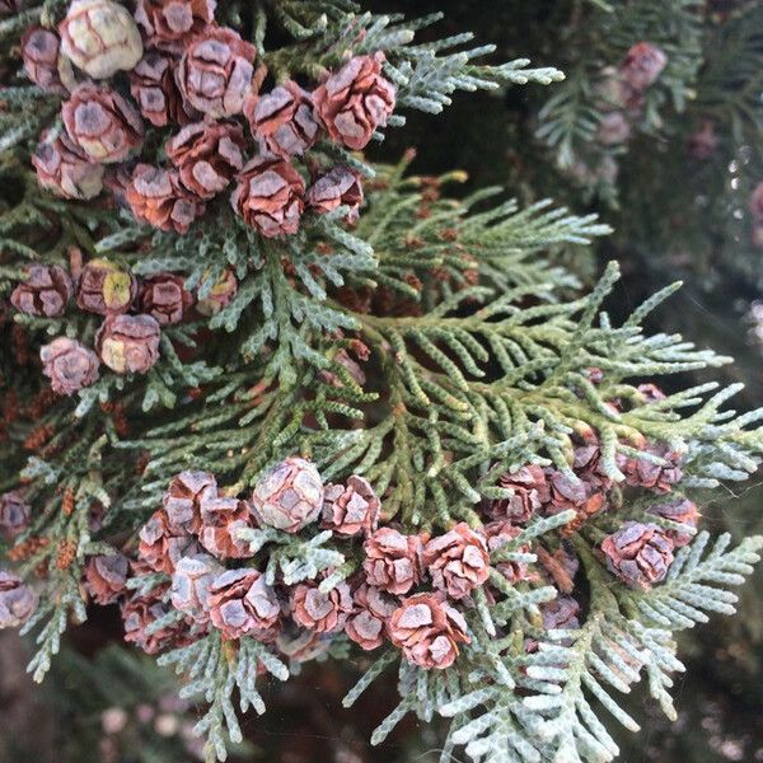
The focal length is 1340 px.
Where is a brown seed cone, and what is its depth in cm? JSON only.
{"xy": [355, 101], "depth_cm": 16.4}
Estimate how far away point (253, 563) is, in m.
0.177
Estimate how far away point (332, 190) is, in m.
0.174
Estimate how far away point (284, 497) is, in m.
0.172
